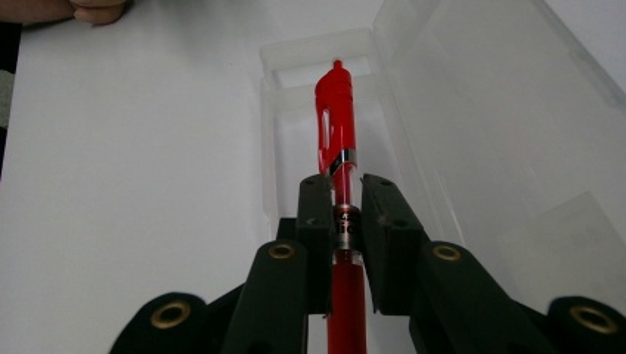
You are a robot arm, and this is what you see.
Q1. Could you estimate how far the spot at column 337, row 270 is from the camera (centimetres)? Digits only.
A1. 8.9

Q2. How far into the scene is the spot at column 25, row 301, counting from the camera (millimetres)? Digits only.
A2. 158

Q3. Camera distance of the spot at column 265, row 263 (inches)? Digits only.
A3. 2.5

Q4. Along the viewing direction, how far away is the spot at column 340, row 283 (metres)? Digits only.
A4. 0.088

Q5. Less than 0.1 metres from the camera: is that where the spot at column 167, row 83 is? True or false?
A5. False

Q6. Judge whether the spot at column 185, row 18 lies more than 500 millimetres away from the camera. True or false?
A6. False

